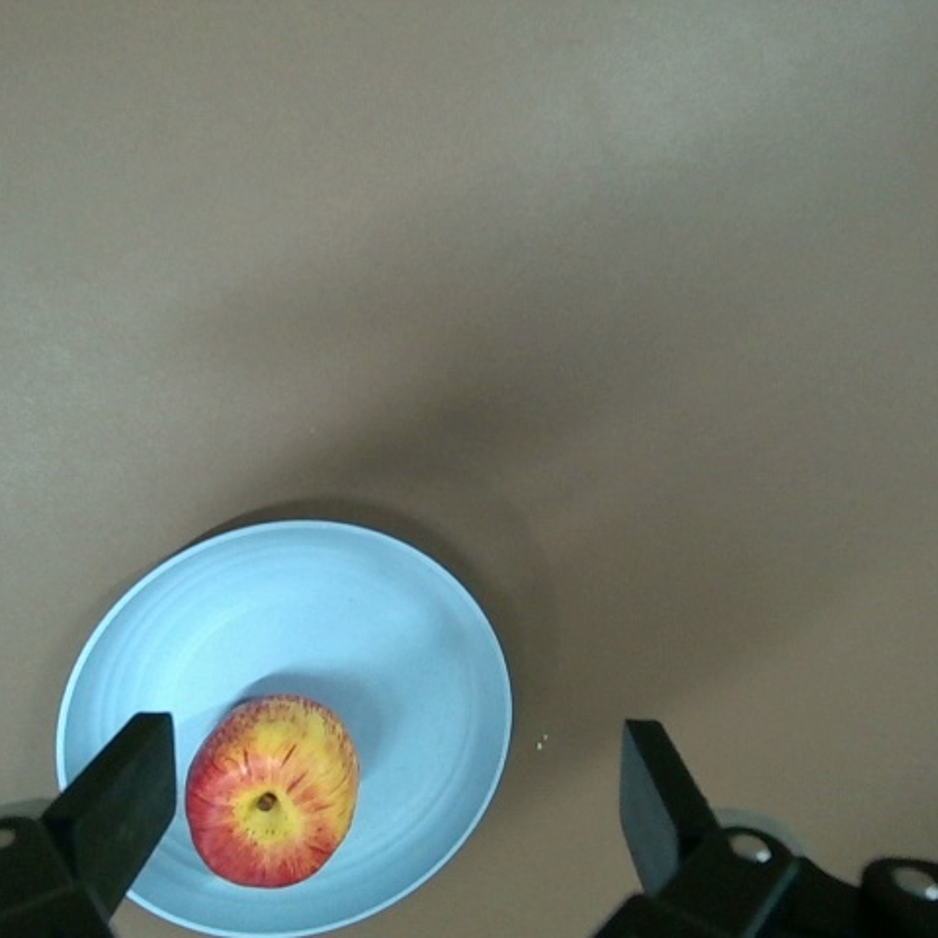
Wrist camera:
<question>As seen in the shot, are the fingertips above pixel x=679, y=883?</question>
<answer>Yes</answer>
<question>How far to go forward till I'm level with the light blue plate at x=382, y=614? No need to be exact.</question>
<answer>19 cm</answer>
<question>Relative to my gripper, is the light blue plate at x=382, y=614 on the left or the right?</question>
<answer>Left</answer>
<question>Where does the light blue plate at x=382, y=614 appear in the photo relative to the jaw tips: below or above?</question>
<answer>Above</answer>
